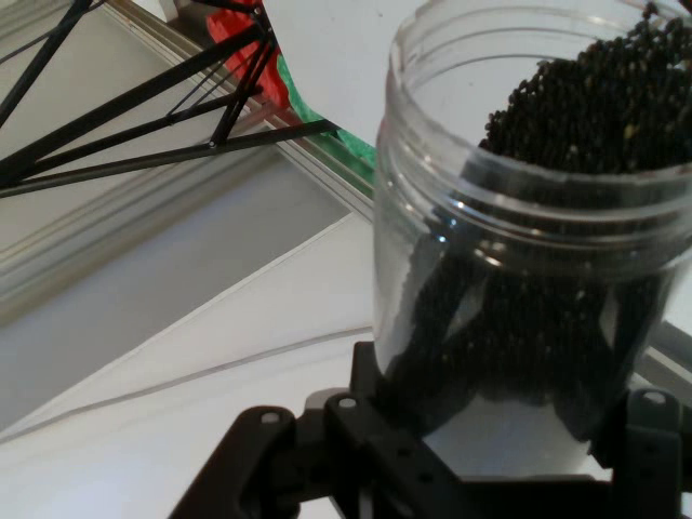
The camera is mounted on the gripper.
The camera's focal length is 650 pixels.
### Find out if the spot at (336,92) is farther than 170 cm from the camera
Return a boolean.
False

